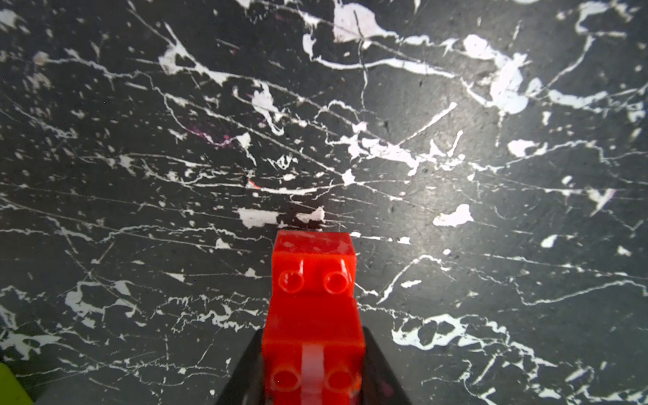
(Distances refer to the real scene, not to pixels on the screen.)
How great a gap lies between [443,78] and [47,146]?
16.9cm

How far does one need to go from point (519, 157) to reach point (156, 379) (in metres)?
0.225

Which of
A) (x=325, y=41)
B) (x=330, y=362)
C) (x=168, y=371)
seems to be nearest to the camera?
(x=330, y=362)

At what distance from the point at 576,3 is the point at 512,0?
25mm

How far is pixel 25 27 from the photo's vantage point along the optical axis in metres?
0.089

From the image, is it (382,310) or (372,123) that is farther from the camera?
(382,310)

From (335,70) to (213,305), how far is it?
12.4 cm

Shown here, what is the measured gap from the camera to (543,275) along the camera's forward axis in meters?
0.139

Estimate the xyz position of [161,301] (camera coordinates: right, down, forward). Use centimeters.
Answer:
(-8.7, 4.9, 13.2)

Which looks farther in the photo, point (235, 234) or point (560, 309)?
point (560, 309)

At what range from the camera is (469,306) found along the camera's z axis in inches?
5.64

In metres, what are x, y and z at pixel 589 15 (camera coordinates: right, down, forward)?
(0.101, -0.067, 0.100)

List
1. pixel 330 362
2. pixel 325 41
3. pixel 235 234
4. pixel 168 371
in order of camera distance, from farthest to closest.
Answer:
pixel 168 371 → pixel 235 234 → pixel 325 41 → pixel 330 362

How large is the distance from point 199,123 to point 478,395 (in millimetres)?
219

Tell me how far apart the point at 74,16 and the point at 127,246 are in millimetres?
91

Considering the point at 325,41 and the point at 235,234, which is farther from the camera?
the point at 235,234

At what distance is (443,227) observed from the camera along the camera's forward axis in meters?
0.126

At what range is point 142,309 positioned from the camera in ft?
0.436

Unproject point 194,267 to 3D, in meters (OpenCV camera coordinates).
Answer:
(-0.066, 0.031, 0.126)

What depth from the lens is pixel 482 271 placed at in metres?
0.136

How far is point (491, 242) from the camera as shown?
0.131 m

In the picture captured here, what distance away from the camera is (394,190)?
11.9 centimetres

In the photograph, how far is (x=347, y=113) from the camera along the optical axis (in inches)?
4.19
